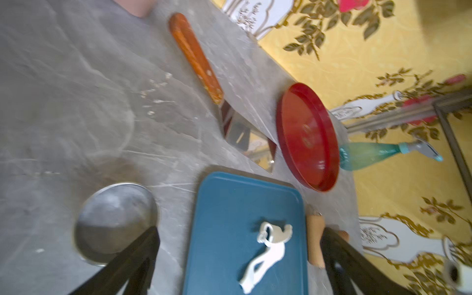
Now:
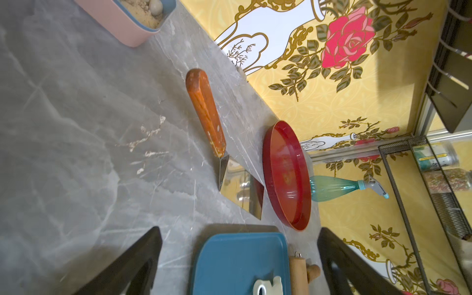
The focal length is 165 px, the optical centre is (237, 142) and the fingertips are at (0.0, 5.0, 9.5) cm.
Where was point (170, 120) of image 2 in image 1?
[176, 76]
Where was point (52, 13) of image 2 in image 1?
out of view
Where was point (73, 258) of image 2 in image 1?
[105, 162]
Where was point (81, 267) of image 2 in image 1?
[110, 169]
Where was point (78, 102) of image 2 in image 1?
[102, 59]
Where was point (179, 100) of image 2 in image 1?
[183, 61]
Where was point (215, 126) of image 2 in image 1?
[204, 69]
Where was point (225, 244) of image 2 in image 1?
[229, 184]
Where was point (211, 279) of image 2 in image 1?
[215, 207]
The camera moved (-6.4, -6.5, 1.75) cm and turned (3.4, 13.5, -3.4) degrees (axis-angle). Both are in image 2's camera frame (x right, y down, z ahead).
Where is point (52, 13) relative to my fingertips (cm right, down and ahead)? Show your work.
Match in image 1: out of view, so can't triangulate
Estimated depth ≈ 15.2 cm
Right of the camera ≈ -17.1 cm
Down from the camera ≈ -11.2 cm
From the fingertips = (right, down, depth) - fingertips = (-17.1, -11.2, 15.2) - (0.0, 5.0, 9.5) = (-17.1, -16.2, 5.7) cm
Between the fingers? no
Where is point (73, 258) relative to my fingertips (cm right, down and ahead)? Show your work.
Match in image 1: (105, 162)
Lens distortion: small
With the camera's turn undone = (105, 162) rotated by (-3.4, -13.5, 3.4) degrees = (21, 167)
Disparity in y = 167 - 258 = -91 px
Pixels from centre = 167 - 142 = 25 px
Depth = (focal length × move down - pixels from centre × move ahead) / disparity = (165 × (-6.5) - 25 × 1.75) / (-91) = (-1072.5 - 43.75) / (-91) = -1116.25 / (-91) = 12.3 cm
Right of the camera ≈ -12.3 cm
Down from the camera ≈ 8.2 cm
From the fingertips = (right, down, depth) - fingertips = (-12.3, 8.2, 12.3) - (0.0, 5.0, 9.5) = (-12.3, 3.2, 2.8) cm
Between the fingers? no
